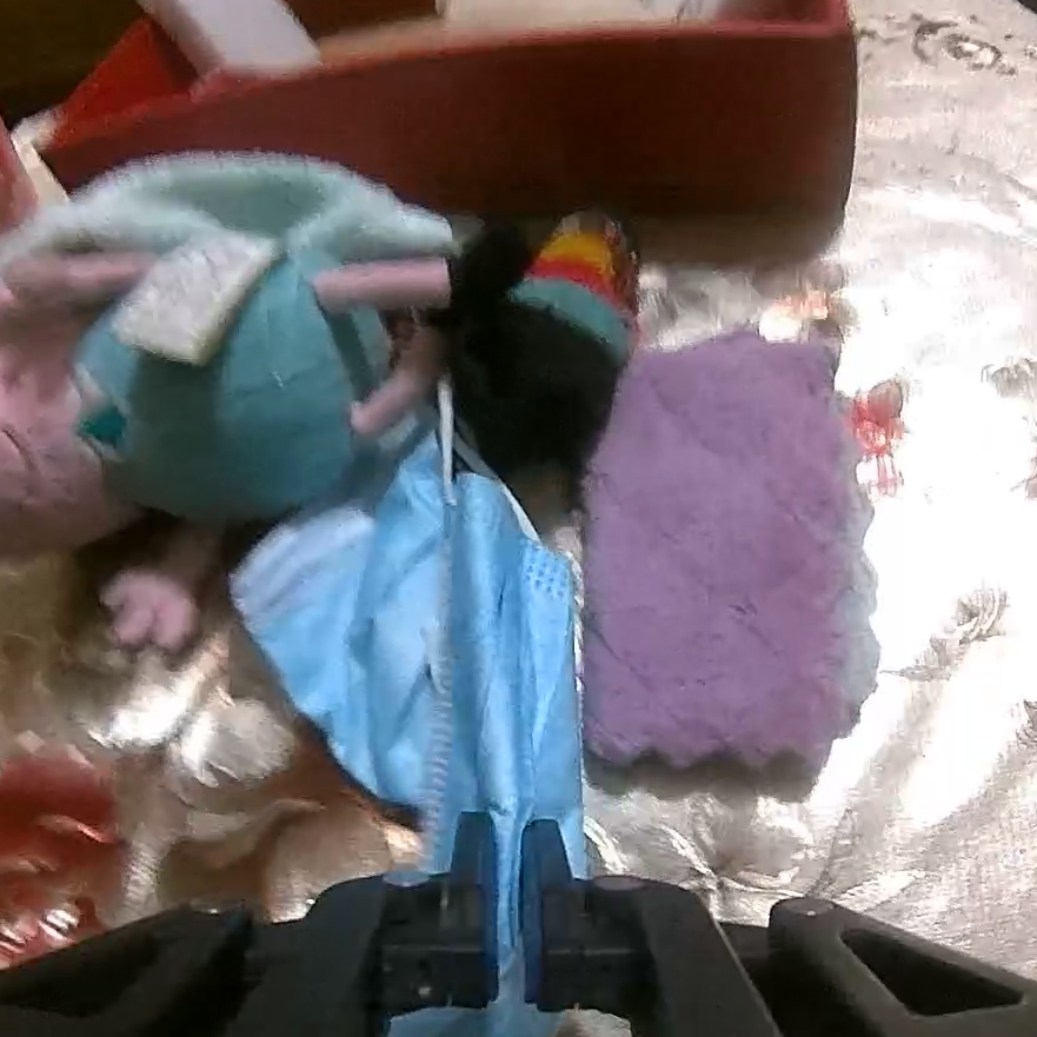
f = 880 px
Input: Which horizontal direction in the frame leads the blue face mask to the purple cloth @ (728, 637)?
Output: right
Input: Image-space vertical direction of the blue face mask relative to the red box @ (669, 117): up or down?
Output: down
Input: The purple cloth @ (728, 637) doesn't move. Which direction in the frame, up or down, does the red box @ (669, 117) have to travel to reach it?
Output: down
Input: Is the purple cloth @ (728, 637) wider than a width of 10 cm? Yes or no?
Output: no
